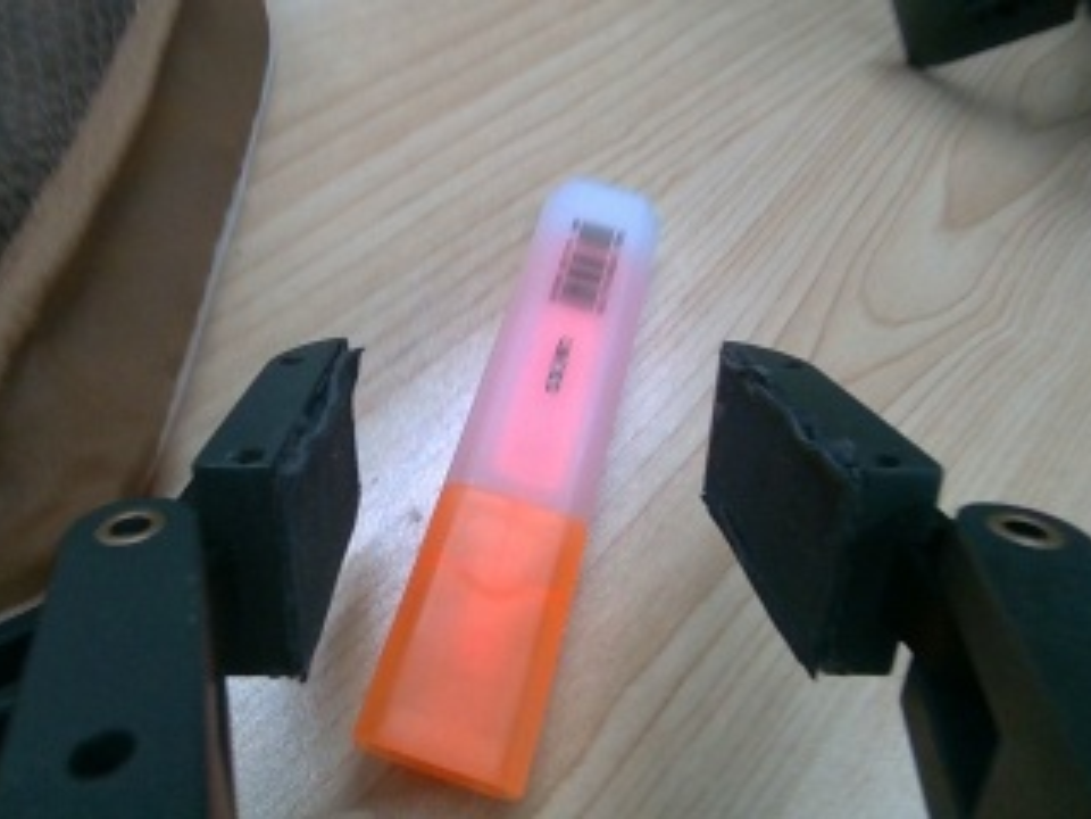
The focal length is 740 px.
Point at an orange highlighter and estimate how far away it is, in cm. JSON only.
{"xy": [448, 721], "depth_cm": 10.0}
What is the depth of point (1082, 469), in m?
0.149
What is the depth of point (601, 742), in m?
0.114
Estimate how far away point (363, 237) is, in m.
0.165
